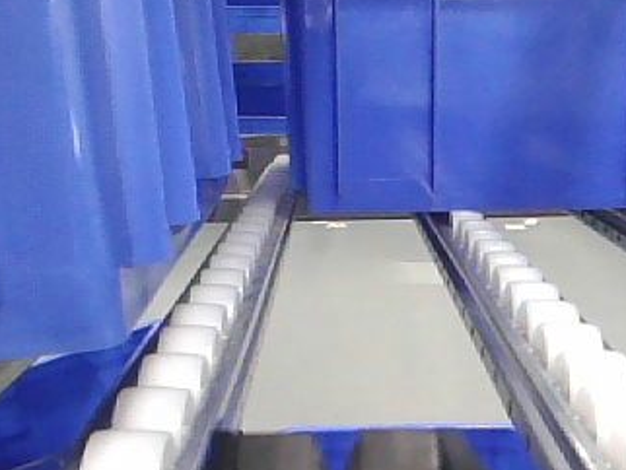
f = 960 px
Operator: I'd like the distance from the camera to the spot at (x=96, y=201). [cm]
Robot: 28 centimeters.
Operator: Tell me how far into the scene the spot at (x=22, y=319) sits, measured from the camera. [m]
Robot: 0.28 meters.
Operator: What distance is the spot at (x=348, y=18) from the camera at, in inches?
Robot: 25 inches.
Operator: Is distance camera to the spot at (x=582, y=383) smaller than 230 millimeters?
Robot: No.
